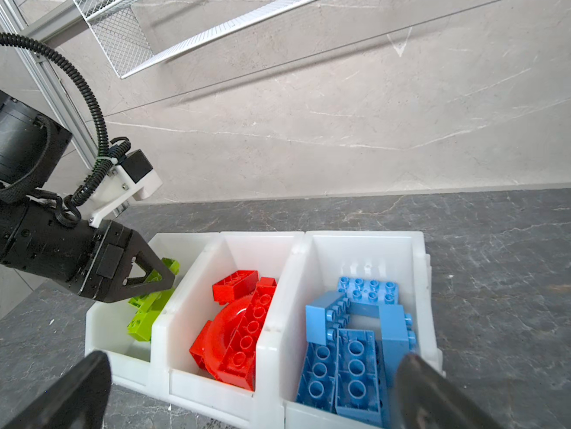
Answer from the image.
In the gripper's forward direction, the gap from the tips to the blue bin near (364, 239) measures 191 mm.
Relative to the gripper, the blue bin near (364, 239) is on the right.
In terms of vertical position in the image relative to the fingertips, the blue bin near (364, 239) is further up.
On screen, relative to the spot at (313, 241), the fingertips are lower.
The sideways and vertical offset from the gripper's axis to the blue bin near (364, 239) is 119 mm right and 85 mm down.
